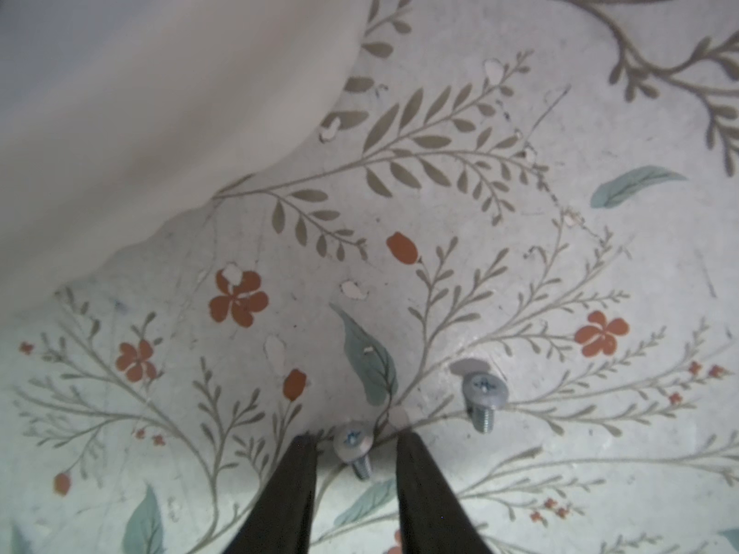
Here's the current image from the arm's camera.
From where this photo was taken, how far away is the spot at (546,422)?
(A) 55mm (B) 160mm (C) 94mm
C
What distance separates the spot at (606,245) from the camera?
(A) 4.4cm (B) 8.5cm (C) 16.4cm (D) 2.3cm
B
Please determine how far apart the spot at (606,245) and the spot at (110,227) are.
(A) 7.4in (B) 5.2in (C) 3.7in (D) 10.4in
B
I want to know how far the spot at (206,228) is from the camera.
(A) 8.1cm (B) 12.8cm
A
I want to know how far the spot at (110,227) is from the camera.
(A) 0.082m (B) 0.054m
A
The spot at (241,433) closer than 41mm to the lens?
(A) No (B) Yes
A
